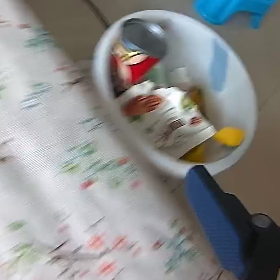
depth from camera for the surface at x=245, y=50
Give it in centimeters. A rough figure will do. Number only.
83
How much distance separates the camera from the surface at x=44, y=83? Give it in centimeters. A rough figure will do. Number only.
17
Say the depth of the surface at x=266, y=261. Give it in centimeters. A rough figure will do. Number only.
6
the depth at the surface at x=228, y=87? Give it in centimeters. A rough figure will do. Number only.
29
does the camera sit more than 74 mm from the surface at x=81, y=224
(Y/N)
Y.
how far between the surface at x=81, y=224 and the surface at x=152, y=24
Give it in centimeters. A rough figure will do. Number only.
21
